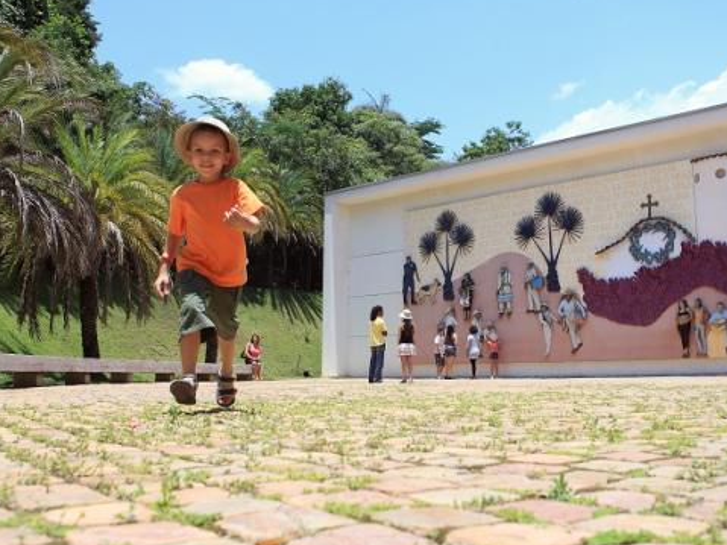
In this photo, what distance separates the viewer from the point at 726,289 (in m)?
18.1

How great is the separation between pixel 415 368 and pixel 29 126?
12.4 meters

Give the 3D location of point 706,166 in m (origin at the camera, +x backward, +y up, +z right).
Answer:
(-18.77, 2.49, 8.04)

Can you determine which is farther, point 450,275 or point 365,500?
point 450,275

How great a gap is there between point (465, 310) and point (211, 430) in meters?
18.7

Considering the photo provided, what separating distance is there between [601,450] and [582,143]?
1805cm

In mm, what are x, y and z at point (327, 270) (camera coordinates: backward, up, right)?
(-26892, 57, -1143)

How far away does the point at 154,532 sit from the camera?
2.21 meters

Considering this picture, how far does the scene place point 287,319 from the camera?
3185 cm

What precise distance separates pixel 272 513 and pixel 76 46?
117ft

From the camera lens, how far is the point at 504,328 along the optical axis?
22.3 meters

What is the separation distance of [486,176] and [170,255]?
58.3 feet

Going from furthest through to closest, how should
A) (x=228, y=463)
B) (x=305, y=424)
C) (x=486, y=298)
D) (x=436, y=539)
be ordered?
1. (x=486, y=298)
2. (x=305, y=424)
3. (x=228, y=463)
4. (x=436, y=539)

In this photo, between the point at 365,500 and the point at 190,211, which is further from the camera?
the point at 190,211

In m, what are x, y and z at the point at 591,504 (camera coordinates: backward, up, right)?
(-2.43, -0.69, 0.67)

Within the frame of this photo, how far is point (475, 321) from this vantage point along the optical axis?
23.0 m

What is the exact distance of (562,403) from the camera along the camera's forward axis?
7.73 metres

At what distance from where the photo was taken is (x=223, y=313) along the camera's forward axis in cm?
646

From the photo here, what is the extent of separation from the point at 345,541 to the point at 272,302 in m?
30.2

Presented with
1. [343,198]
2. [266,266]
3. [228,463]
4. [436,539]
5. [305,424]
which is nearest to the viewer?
[436,539]

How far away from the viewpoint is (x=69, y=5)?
120 feet

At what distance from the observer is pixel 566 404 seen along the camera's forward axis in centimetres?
745

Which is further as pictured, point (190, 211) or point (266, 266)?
point (266, 266)
